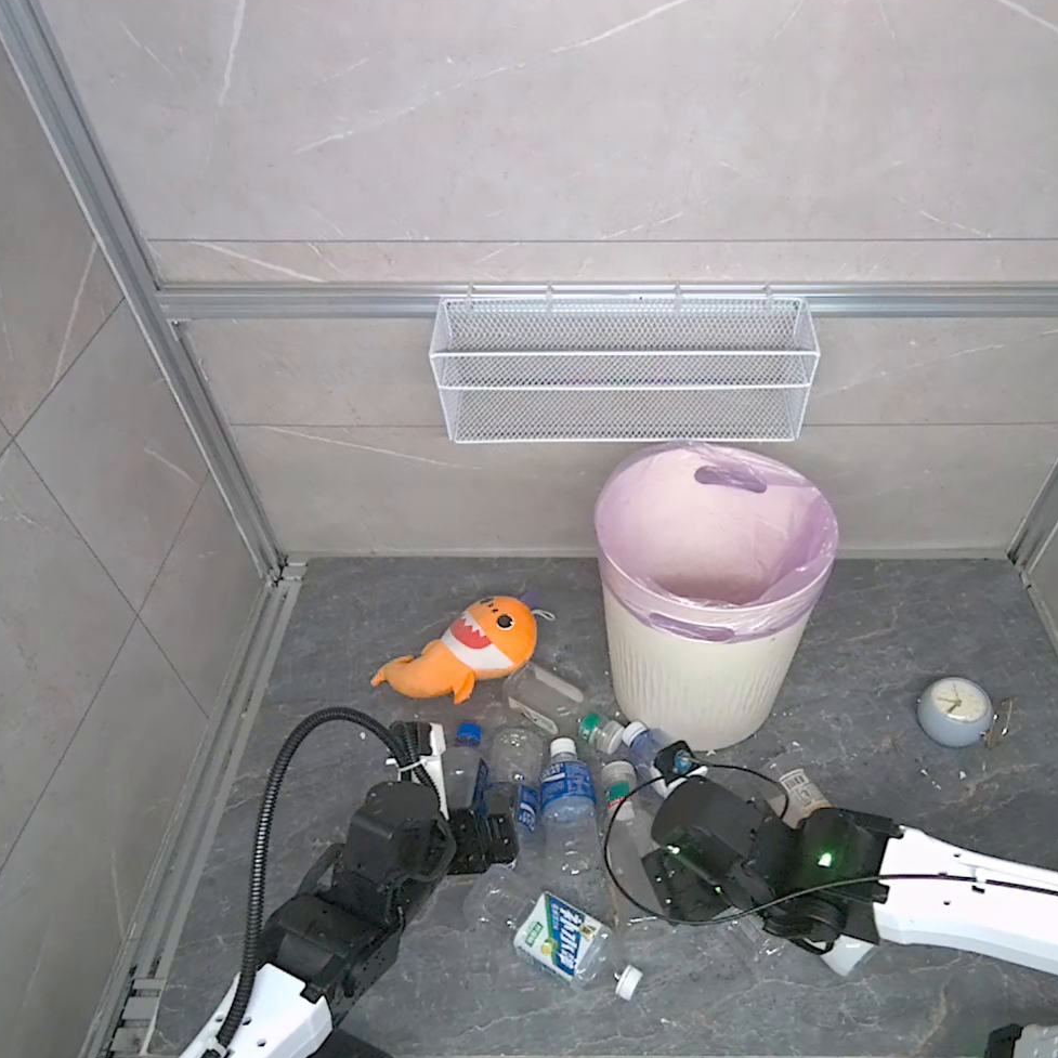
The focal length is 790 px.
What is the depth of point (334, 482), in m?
1.150
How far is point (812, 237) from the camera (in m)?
0.888
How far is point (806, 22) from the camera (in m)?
0.730
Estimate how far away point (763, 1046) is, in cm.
79.7
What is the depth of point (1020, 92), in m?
0.785
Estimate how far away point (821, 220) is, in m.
0.871
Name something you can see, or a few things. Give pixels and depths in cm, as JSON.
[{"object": "cream ribbed trash bin", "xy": [705, 691], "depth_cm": 88.8}, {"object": "pink plastic bin liner", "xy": [710, 540], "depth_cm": 101.4}, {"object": "orange shark plush toy", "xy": [492, 636], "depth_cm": 102.1}]
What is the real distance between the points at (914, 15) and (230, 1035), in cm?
100.0
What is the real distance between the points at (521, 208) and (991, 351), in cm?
60.7
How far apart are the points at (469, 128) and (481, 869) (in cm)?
73.1
